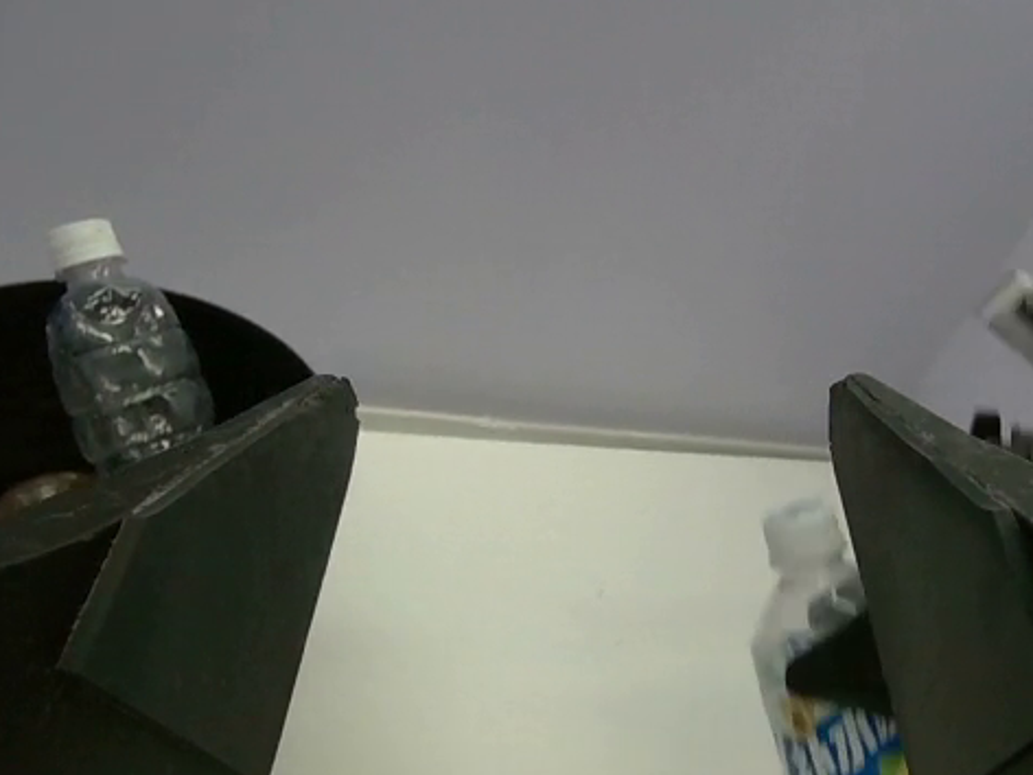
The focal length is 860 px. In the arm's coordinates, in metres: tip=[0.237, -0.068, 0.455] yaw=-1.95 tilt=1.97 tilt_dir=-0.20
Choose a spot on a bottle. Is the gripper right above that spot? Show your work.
Bottle: at (134, 397)
Going straight down, the gripper lands: below the picture
Gap right in the picture ≈ -0.152 m
Gap up in the picture ≈ 0.209 m
Picture right, in the arm's axes = (cos(yaw), sin(yaw)) = (cos(-1.95), sin(-1.95)) = (-0.370, -0.929)
Picture up, in the arm's axes = (-sin(yaw), cos(yaw)) = (0.929, -0.370)
Move = gap right × picture right + gap up × picture up = -0.152 × (-0.370, -0.929) + 0.209 × (0.929, -0.370) = (0.250, 0.064) m
Target = tip + move = (0.237, -0.068) + (0.250, 0.064) = (0.487, -0.004) m
Length of the move = √(0.250² + 0.064²) = 0.258 m
Lined up (within 0.02 m)? 0.258 ≥ 0.02, so no
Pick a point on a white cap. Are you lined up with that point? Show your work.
White cap: at (77, 244)
Going straight down, the gripper lands: below the picture
Gap right in the picture ≈ -0.208 m
Gap up in the picture ≈ 0.251 m
Picture right, in the arm's axes = (cos(yaw), sin(yaw)) = (cos(-1.95), sin(-1.95)) = (-0.370, -0.929)
Picture up, in the arm's axes = (-sin(yaw), cos(yaw)) = (0.929, -0.370)
Move = gap right × picture right + gap up × picture up = -0.208 × (-0.370, -0.929) + 0.251 × (0.929, -0.370) = (0.310, 0.100) m
Target = tip + move = (0.237, -0.068) + (0.310, 0.100) = (0.547, 0.032) m
Length of the move = √(0.310² + 0.100²) = 0.326 m
Lined up (within 0.02 m)? 0.326 ≥ 0.02, so no
